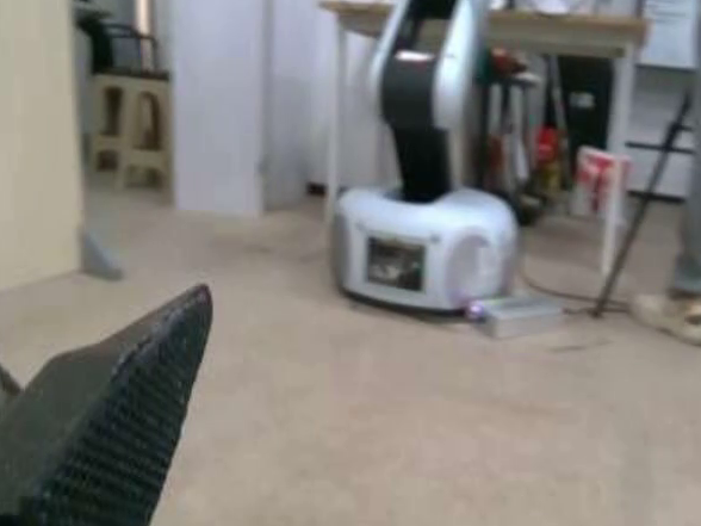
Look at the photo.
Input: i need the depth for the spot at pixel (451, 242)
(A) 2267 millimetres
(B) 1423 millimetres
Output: B
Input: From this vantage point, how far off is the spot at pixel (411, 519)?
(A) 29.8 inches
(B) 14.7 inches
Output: A
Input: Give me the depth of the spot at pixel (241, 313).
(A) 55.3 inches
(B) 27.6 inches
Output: A
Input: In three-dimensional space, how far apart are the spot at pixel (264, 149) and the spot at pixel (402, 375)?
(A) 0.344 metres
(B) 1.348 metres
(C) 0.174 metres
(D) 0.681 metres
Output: B
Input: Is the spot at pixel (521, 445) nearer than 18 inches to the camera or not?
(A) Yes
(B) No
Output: B
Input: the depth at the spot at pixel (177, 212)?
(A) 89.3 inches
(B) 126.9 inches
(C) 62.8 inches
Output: A
